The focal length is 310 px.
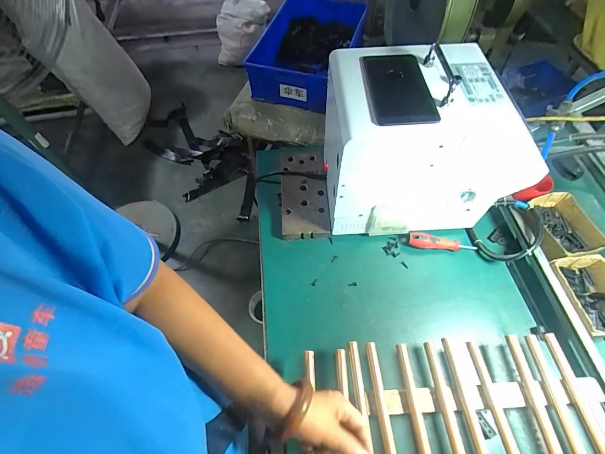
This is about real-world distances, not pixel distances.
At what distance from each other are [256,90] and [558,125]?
3.408 ft

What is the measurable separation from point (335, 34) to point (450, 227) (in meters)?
1.27

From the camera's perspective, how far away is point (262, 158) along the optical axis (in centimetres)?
82.0

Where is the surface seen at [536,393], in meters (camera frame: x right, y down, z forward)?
(0.355, 0.252, 0.474)

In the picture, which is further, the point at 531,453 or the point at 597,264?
the point at 597,264

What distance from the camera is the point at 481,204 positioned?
1.938 ft

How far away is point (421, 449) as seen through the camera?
0.45m

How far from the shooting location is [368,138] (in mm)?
429

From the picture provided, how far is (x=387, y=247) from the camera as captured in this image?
66.5 cm

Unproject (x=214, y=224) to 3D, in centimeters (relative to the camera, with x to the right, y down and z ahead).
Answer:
(-48.0, -1.4, 170.2)

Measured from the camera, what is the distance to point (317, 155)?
2.543 ft

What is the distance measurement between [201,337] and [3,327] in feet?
0.74

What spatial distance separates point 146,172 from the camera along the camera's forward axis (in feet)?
6.59

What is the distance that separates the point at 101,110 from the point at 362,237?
1949 mm

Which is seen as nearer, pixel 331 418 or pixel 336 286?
pixel 331 418

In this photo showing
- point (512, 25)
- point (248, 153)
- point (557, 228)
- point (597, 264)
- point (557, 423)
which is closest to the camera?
point (557, 423)

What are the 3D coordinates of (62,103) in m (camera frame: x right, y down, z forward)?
(-1.667, -0.862, 2.171)

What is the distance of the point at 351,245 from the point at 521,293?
0.33m

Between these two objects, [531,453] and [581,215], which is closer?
[531,453]

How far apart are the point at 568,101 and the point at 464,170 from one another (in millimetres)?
342

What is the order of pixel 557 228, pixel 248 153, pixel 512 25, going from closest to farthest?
pixel 557 228 → pixel 512 25 → pixel 248 153

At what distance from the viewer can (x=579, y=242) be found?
25.15 inches

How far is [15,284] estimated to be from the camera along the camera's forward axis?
0.574 ft
